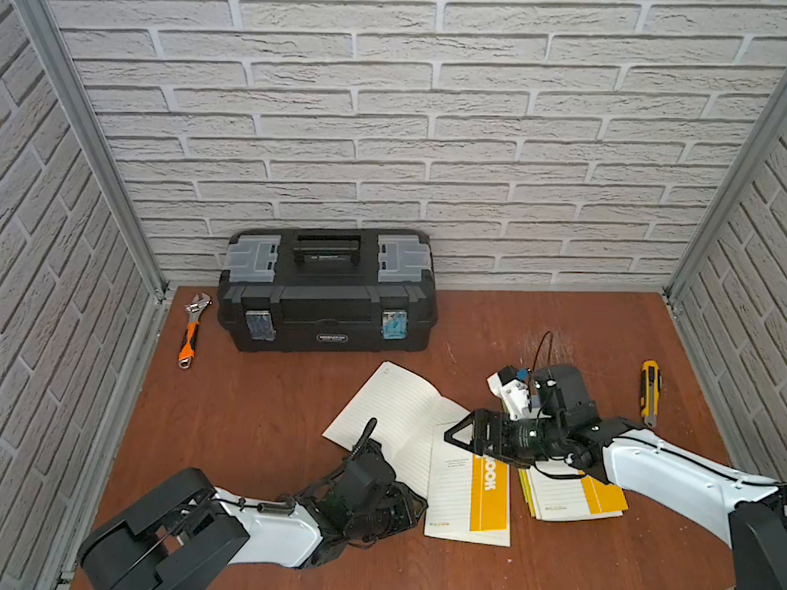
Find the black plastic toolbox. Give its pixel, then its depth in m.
(280, 289), 0.980 m
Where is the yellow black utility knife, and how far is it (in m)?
(650, 370), 1.074 m
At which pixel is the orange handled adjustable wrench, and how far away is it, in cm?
(188, 345), 110.9 cm
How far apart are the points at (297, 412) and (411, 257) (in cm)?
36.8
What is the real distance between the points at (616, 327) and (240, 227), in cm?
82.9
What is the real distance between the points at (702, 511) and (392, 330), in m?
0.609
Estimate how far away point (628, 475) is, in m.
0.616
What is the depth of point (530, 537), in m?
0.881
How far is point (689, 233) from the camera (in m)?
1.167
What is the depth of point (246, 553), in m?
0.530
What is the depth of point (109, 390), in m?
1.085
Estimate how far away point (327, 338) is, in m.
1.062
